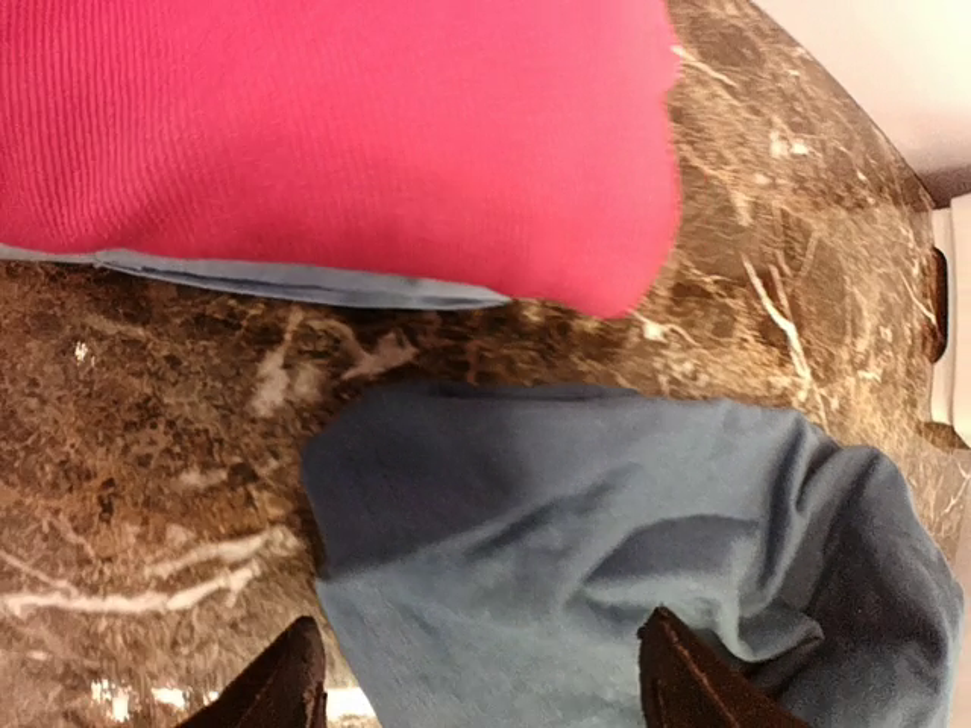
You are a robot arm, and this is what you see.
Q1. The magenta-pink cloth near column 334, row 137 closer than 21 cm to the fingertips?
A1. yes

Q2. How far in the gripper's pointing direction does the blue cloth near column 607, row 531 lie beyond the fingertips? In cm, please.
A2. 5.7 cm along the approach axis.

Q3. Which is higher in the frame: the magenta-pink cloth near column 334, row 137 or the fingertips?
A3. In the frame, the magenta-pink cloth near column 334, row 137 appears higher than the fingertips.

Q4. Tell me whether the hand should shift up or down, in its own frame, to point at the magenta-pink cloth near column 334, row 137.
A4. Shift up.

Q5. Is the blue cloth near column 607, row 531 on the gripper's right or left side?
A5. That's right.

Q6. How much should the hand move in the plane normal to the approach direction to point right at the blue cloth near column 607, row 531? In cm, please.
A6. It's 4.0 cm right and 2.3 cm down in the gripper's frame.

